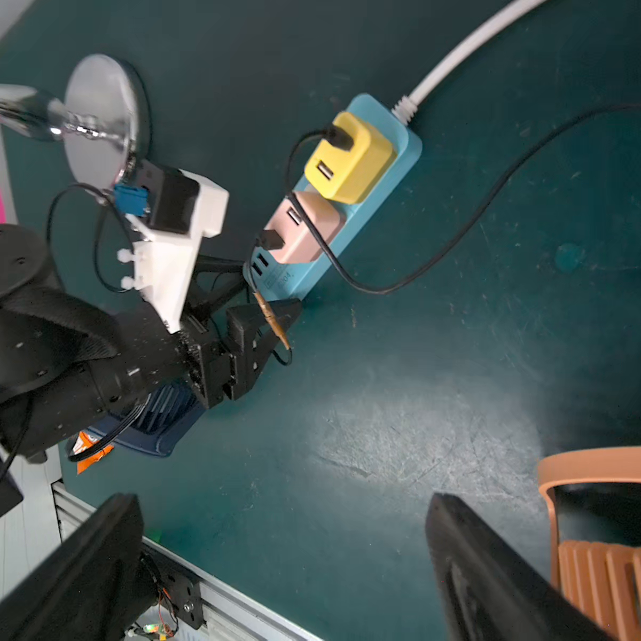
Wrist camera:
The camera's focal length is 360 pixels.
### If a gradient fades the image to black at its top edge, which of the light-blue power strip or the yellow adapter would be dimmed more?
the yellow adapter

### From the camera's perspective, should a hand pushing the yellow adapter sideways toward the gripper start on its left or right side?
right

